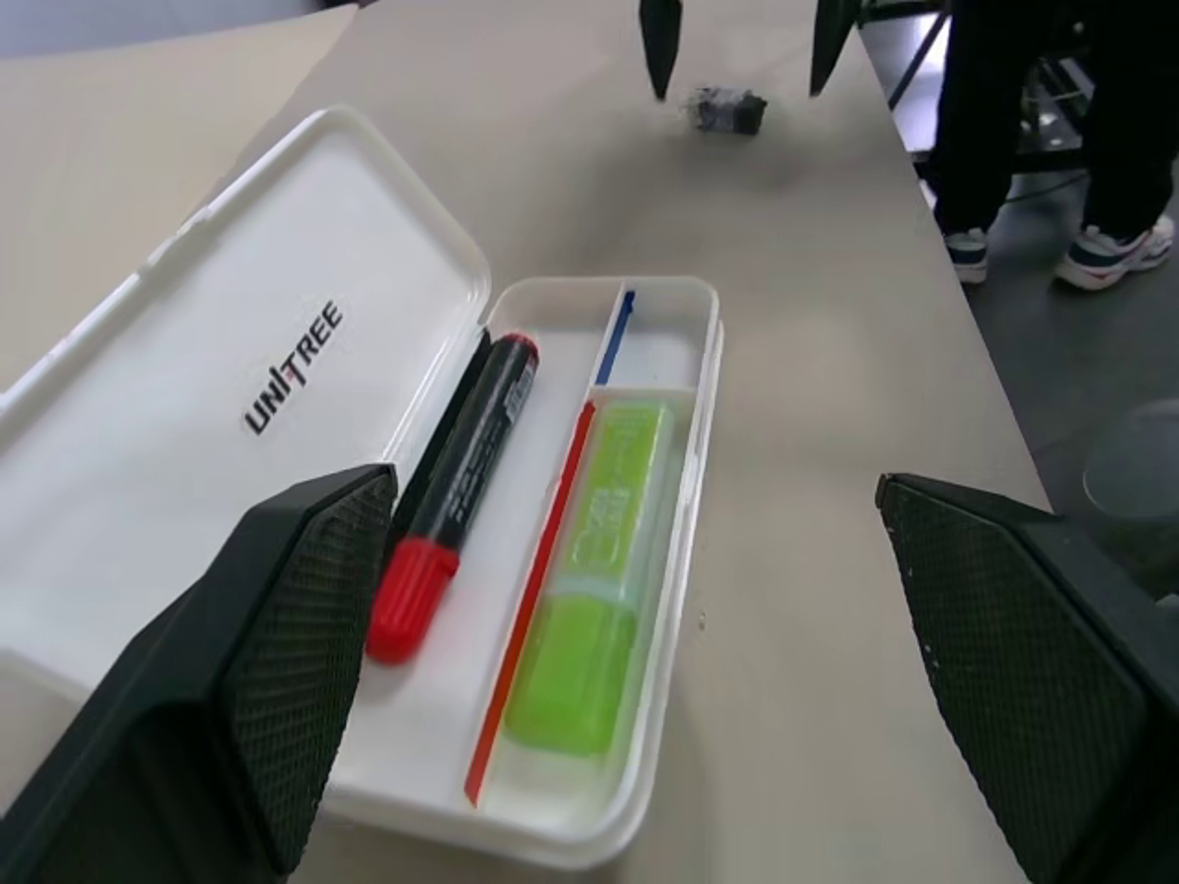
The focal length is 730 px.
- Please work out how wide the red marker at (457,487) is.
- 0.6 in
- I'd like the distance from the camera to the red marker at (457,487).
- 8.9 in
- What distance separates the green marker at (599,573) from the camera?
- 7.7 in
